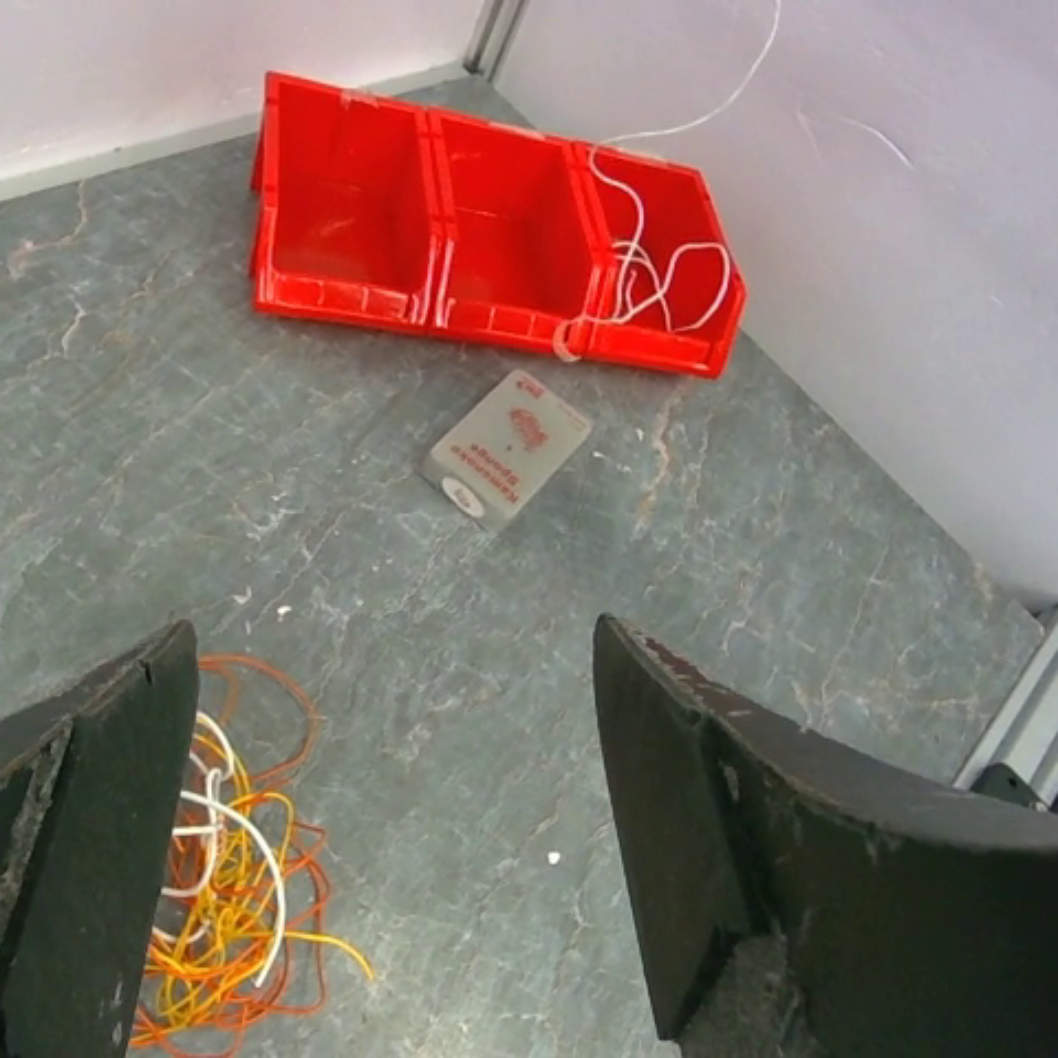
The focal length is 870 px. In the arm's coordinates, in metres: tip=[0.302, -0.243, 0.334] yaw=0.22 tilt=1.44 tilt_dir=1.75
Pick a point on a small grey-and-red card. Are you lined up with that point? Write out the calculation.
Small grey-and-red card: pixel (510, 441)
Where the gripper would land if it went straight down: (229, 913)
Error right in the image ≈ 0.155 m
Error up in the image ≈ 0.292 m
Image right, in the arm's axes = (cos(yaw), sin(yaw)) = (cos(0.22), sin(0.22)) = (0.976, 0.218)
Image up, in the arm's axes = (-sin(yaw), cos(yaw)) = (-0.218, 0.976)
Move = error right × image right + error up × image up = 0.155 × (0.976, 0.218) + 0.292 × (-0.218, 0.976) = (0.088, 0.319) m
Target = tip + move = (0.302, -0.243) + (0.088, 0.319) = (0.390, 0.076) m
Length of the move = √(0.088² + 0.319²) = 0.331 m
Lined up (within 0.02 m)? 0.331 ≥ 0.02, so no
